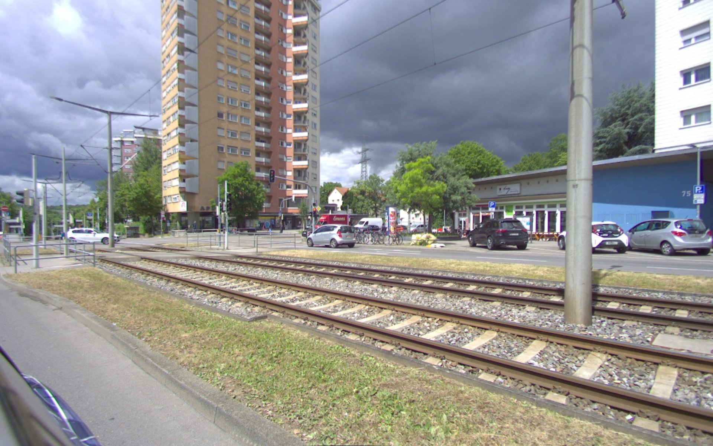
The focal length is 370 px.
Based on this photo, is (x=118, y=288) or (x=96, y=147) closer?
(x=118, y=288)

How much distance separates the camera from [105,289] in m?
8.38

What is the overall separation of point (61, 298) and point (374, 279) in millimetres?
6839

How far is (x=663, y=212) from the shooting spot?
77.0 ft

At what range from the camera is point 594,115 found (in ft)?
17.8

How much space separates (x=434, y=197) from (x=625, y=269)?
13.5 m

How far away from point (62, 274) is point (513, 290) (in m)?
12.7

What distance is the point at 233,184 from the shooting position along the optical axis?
52786 millimetres

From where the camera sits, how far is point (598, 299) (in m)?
7.60

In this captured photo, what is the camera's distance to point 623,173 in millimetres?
26211

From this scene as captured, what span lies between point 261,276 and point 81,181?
45.8 m

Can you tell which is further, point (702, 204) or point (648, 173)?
point (648, 173)

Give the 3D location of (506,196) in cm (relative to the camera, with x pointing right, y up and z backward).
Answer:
(1553, 251, -3705)

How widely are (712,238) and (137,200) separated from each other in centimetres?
7246

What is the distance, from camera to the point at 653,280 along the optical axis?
8369 millimetres

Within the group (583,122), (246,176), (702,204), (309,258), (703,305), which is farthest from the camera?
(246,176)

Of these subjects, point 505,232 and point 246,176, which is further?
point 246,176

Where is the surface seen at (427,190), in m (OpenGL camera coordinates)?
(4.93, 1.97, -24.01)

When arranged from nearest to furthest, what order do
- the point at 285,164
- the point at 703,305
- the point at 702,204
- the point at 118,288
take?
the point at 703,305
the point at 118,288
the point at 702,204
the point at 285,164

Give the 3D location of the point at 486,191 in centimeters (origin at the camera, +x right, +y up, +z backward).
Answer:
(1448, 313, -3969)

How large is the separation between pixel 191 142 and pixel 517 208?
49713 mm

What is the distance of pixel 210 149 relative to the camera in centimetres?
6226

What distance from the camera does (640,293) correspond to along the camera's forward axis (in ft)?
25.3
